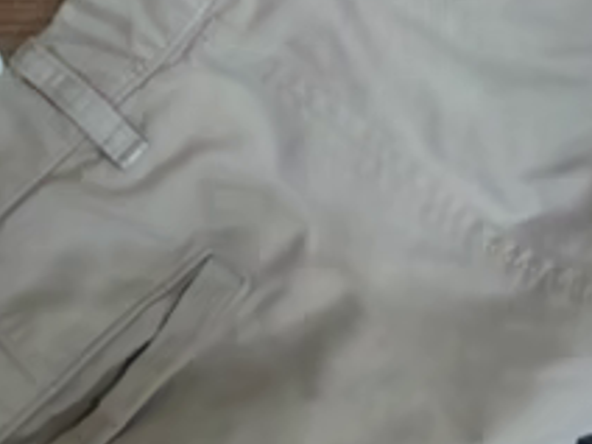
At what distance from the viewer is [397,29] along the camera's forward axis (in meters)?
0.332

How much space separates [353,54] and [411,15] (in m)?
0.026

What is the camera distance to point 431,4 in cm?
33.4

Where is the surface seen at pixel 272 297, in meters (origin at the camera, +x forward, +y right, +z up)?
(0.326, -0.010, -0.026)

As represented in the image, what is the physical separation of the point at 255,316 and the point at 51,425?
0.264ft

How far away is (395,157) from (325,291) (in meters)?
0.054

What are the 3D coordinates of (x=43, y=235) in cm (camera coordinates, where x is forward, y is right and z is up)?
(30.8, -8.8, -0.5)

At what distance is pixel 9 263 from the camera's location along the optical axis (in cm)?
30.6

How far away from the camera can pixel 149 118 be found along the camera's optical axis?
1.032 ft

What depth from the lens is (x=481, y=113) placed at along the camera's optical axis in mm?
339

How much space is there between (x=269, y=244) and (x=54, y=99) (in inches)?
3.59

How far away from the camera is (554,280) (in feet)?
1.135

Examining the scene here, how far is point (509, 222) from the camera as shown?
342mm

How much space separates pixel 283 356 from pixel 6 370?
9.6 cm

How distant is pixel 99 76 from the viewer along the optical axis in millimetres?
310

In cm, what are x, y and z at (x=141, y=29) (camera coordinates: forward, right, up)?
(31.3, -5.5, 6.8)

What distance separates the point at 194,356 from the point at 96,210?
2.40 inches

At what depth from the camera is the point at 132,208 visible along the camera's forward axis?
0.314 m

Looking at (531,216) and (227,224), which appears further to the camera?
(531,216)
